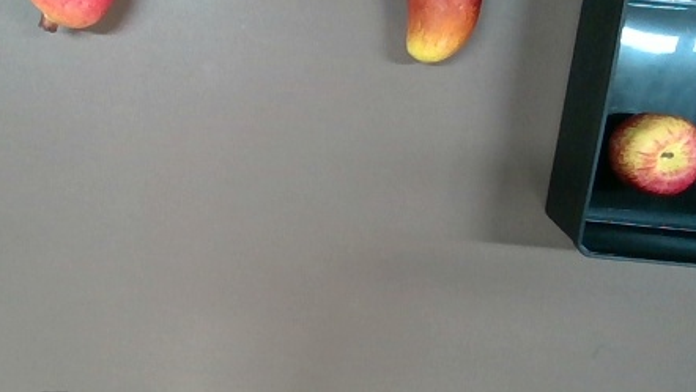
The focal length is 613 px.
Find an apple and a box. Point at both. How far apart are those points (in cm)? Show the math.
Apple: at (659, 151), depth ≈ 52.7 cm
Box: at (579, 129), depth ≈ 53.7 cm
Difference across the image ≈ 6.7 cm
Depth difference = 53.7 - 52.7 = 1.0 cm
Distance = sqrt(difference across the image^2 + depth difference^2) = sqrt(6.7^2 + 1.0^2) = 6.8 cm
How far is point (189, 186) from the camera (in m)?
0.620
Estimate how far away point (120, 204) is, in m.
0.627
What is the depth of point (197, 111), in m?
0.603
